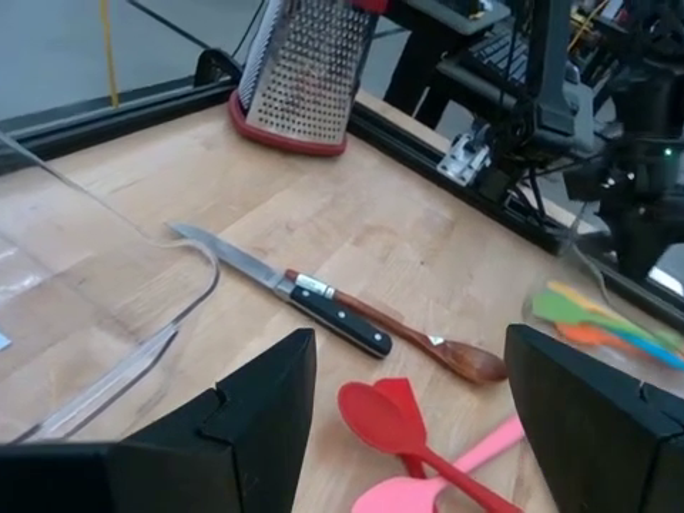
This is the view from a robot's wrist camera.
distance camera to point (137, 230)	40 cm.
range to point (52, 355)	30 cm.
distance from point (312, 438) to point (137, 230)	23 cm.
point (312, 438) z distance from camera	32 cm.
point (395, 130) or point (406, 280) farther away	Point (395, 130).
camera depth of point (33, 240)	36 cm.
